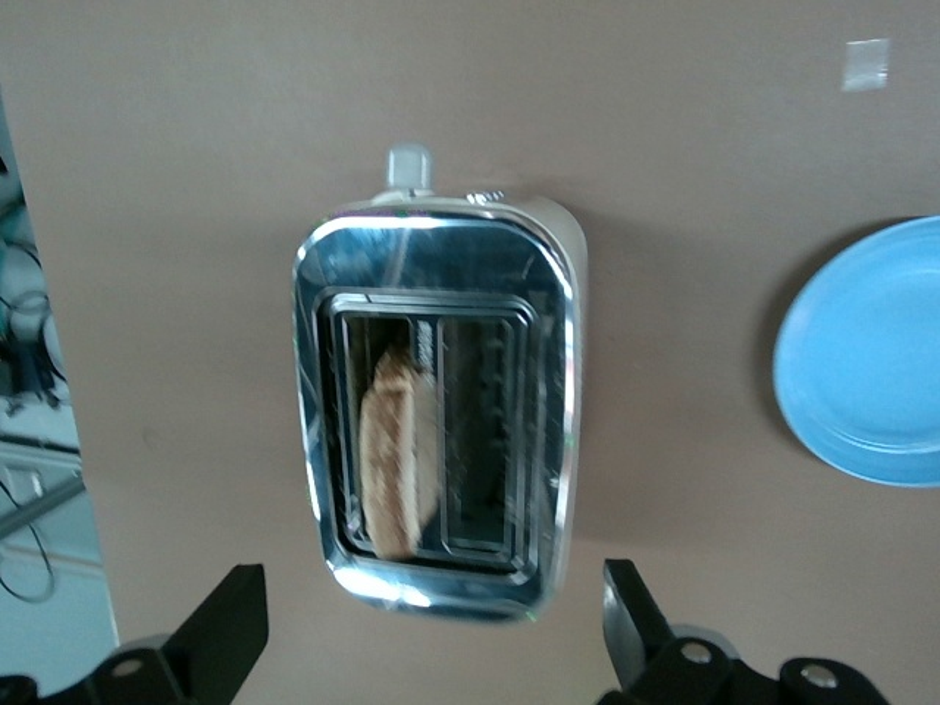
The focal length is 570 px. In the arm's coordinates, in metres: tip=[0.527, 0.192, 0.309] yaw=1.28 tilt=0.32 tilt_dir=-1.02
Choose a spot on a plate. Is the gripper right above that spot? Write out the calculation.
Plate: pixel (857, 356)
Spot straight below the gripper: (512, 394)
Error right in the picture: about 0.230 m
Error up in the picture: about -0.024 m (measured in the arm's xy plane; from this camera angle, the point appears above the landing spot)
Picture right, in the arm's axes = (cos(yaw), sin(yaw)) = (cos(1.28), sin(1.28)) = (0.287, 0.958)
Picture up, in the arm's axes = (-sin(yaw), cos(yaw)) = (-0.958, 0.287)
Move = error right * picture right + error up * picture up = 0.230 * (0.287, 0.958) + (-0.024) * (-0.958, 0.287) = (0.089, 0.213) m
New position = tip + move = (0.527, 0.192) + (0.089, 0.213) = (0.616, 0.405) m
Distance to move = sqrt(0.089^2 + 0.213^2) = 0.231 m
Lined up (within 0.02 m)? 0.231 >= 0.02, so no
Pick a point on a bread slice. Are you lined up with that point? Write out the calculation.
Bread slice: pixel (400, 403)
Spot straight below the gripper: (512, 394)
Error right in the picture: about -0.051 m
Error up in the picture: about 0.003 m
Picture right, in the arm's axes = (cos(yaw), sin(yaw)) = (cos(1.28), sin(1.28)) = (0.287, 0.958)
Picture up, in the arm's axes = (-sin(yaw), cos(yaw)) = (-0.958, 0.287)
Move = error right * picture right + error up * picture up = -0.051 * (0.287, 0.958) + 0.003 * (-0.958, 0.287) = (-0.018, -0.048) m
New position = tip + move = (0.527, 0.192) + (-0.018, -0.048) = (0.509, 0.144) m
Distance to move = sqrt((-0.018)^2 + (-0.048)^2) = 0.051 m
Lined up (within 0.02 m)? 0.051 >= 0.02, so no
